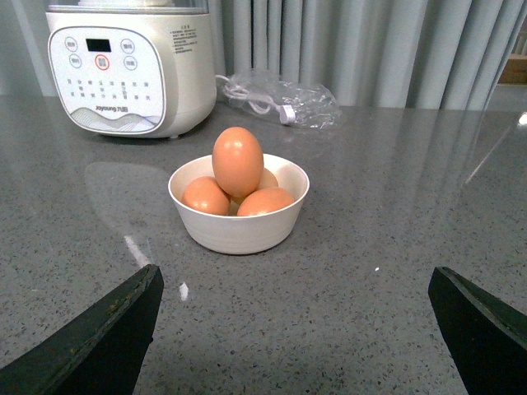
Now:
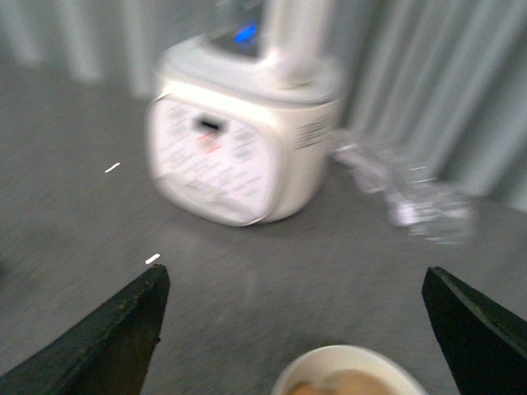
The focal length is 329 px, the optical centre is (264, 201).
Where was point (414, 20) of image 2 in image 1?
out of view
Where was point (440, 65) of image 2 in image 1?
out of view
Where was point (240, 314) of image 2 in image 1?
hidden
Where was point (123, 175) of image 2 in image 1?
hidden
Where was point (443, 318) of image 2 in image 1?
on the gripper
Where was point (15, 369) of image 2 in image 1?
on the gripper
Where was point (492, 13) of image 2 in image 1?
out of view
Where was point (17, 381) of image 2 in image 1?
on the gripper
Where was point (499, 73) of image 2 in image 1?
out of view
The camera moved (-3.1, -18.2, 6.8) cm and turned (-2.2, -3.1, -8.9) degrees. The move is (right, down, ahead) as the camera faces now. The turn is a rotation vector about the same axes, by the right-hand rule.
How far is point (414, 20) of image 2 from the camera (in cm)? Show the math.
Match in image 1: out of view, so can't triangulate
Depth by eye ~ 46.3 cm
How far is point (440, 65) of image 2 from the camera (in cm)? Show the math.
Match in image 1: out of view, so can't triangulate
Depth by eye ~ 48.6 cm
